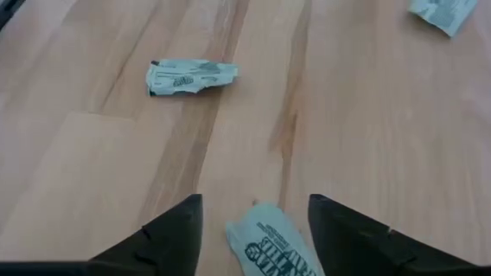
How far forward along the tool axis does the Stevia packet seen at (281, 254) sit relative to the gripper's fingertips? [millimeters] A rough figure will do.
5 mm forward.

Is the arm lined up on the Stevia packet seen at (281, 254), give or take 16 mm?
No

